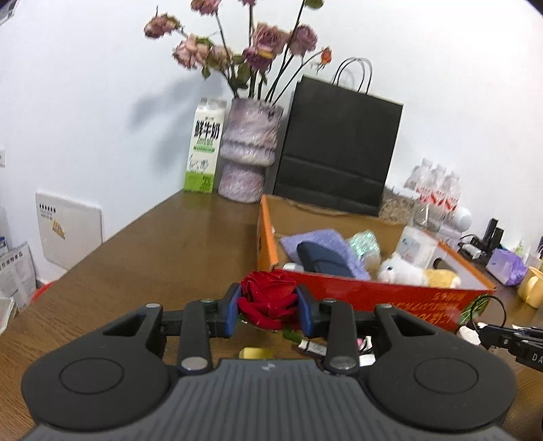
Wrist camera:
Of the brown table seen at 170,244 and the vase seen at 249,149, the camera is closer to the brown table.
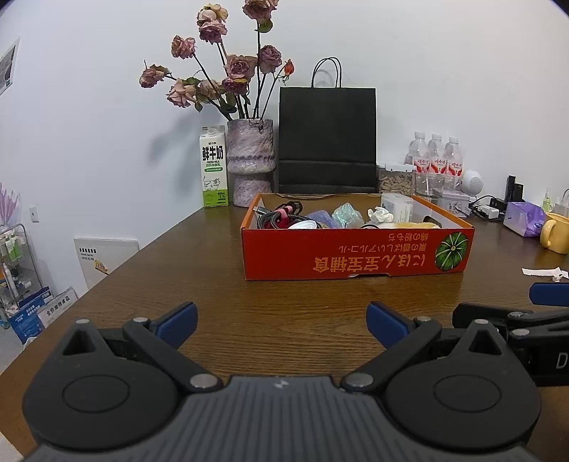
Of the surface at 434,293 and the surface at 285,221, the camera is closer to the surface at 434,293.
